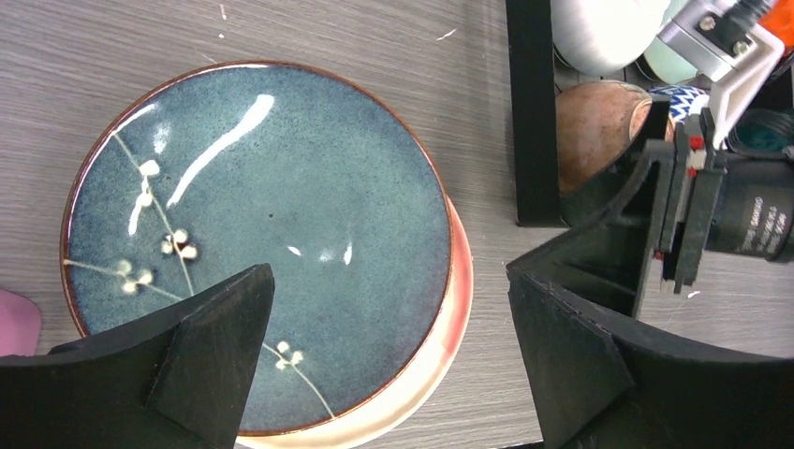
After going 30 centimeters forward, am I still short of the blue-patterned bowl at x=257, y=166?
no
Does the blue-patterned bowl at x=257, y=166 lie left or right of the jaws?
left
